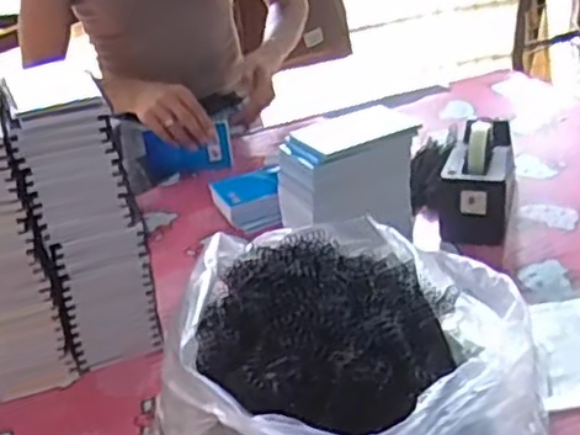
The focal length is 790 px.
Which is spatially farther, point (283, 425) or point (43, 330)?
point (43, 330)

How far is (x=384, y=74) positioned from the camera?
2.206 metres

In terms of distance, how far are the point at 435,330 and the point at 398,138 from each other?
30.3 cm

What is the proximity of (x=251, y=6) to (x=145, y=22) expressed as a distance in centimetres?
47.1

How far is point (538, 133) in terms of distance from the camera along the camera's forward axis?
1258 mm

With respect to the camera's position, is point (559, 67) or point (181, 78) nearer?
point (181, 78)

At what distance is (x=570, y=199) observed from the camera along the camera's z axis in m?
1.081

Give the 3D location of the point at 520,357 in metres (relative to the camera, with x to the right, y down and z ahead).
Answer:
(0.167, 0.102, 0.581)

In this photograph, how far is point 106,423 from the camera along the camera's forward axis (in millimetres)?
756

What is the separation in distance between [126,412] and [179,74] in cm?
79.3

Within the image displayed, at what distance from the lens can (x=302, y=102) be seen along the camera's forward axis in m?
2.192

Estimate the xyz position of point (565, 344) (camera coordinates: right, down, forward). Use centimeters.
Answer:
(28.0, 12.9, 81.7)

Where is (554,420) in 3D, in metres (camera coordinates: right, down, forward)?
(0.238, 0.183, 0.722)

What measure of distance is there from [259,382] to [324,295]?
10.6cm

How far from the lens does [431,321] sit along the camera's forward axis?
662 mm

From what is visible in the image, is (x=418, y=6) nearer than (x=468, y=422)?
No

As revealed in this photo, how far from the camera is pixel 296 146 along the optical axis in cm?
90.4

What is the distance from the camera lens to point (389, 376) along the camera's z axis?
570mm

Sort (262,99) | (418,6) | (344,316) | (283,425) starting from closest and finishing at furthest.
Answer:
(283,425)
(344,316)
(262,99)
(418,6)

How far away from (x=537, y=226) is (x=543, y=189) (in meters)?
0.093

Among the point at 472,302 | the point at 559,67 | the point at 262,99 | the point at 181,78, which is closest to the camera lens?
the point at 472,302

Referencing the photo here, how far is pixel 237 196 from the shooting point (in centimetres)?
107.5

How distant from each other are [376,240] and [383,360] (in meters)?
0.250
